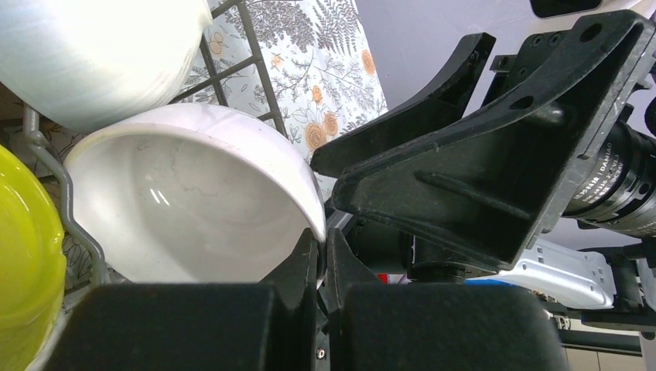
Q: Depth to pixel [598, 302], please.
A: That's 37.2 centimeters.
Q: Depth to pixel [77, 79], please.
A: That's 11.0 centimeters.
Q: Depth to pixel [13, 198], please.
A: That's 10.3 centimeters.
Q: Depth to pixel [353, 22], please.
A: That's 49.4 centimeters.
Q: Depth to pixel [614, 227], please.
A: That's 18.5 centimeters.
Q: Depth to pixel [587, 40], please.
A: That's 12.2 centimeters.
